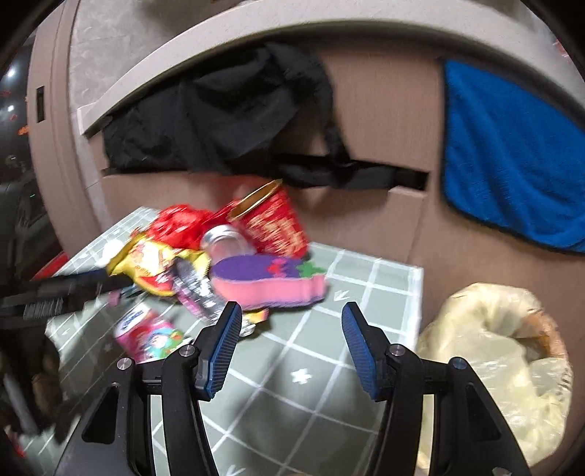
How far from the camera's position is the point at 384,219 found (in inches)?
10.03

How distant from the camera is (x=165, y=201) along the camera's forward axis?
433 millimetres

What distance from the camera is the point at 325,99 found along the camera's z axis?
0.595ft

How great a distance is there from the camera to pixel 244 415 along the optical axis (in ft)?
0.45

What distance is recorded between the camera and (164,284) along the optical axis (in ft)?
0.72

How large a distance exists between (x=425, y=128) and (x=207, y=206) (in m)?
0.36

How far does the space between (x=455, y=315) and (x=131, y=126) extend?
63.4 cm

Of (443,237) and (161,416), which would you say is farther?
(443,237)

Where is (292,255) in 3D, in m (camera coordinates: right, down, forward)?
(0.001, 0.009, 0.253)

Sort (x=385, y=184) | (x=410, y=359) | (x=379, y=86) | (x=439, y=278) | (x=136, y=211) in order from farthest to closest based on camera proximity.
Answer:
(x=136, y=211), (x=439, y=278), (x=385, y=184), (x=379, y=86), (x=410, y=359)

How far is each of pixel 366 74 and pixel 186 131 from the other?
24.3cm

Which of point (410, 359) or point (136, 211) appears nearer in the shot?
point (410, 359)

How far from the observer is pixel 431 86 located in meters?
0.15

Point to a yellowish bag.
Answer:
(494,351)

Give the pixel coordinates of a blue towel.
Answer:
(512,157)

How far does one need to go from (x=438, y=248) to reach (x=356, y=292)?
12.1cm

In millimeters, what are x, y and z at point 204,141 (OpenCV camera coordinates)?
(-124, -153, 280)

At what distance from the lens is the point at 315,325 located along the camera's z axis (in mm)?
207

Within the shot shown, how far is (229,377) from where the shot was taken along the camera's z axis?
0.540 feet
